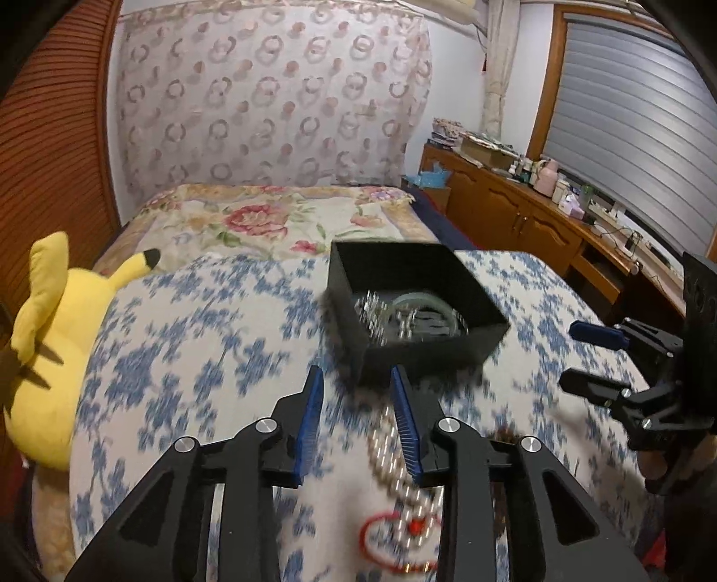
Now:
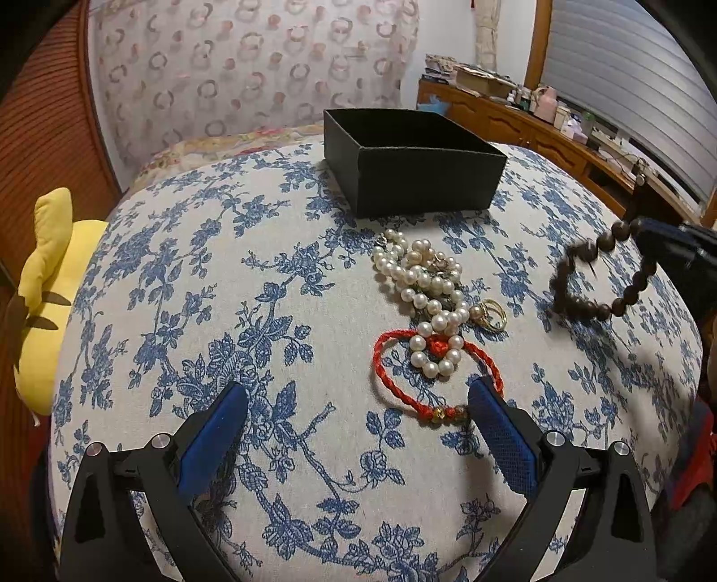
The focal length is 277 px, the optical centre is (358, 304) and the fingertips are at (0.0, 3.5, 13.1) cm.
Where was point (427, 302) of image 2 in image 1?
[411, 495]
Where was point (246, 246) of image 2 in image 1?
[250, 411]
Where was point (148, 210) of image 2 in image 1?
[146, 316]
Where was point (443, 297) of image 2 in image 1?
[425, 486]
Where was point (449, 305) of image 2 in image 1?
[429, 492]
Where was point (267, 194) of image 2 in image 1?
[268, 339]
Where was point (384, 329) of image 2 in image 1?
[373, 513]
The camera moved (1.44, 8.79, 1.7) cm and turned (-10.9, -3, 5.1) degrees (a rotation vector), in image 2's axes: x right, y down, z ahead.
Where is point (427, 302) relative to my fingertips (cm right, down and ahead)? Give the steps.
In image 1: (411, 495)
Lens distortion: too large to triangulate
Depth ~ 14.0 cm
Right of the camera = (x - centre x) * depth / focal length = (427 - 358) * 14.0 / 277 = 3.5 cm
Down from the camera = (y - centre y) * depth / focal length = (302 - 304) * 14.0 / 277 = -0.1 cm
Offset = (right, down, depth) - fingertips = (3.5, -0.1, 14.0) - (0.0, 3.5, 13.1) = (3.5, -3.6, 0.9) cm
Between the fingers? no
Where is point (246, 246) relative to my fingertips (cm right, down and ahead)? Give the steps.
In image 1: (250, 411)
Lens distortion: too large to triangulate
Depth ~ 17.5 cm
Right of the camera ~ -7.6 cm
Down from the camera ~ -4.0 cm
Offset = (right, down, depth) - fingertips = (-7.6, -4.0, 17.5) - (0.0, 3.5, 13.1) = (-7.6, -7.5, 4.4) cm
Between the fingers? no
